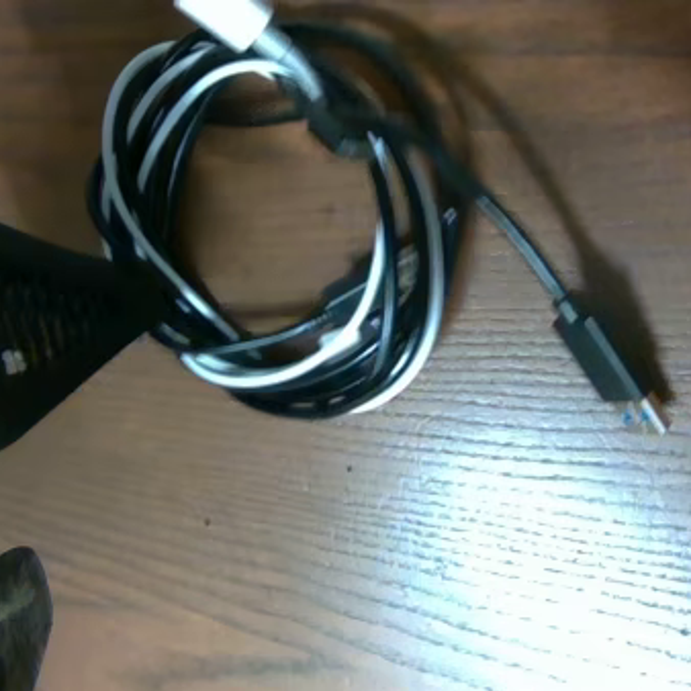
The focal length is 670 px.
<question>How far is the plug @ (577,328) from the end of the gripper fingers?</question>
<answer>108 millimeters</answer>
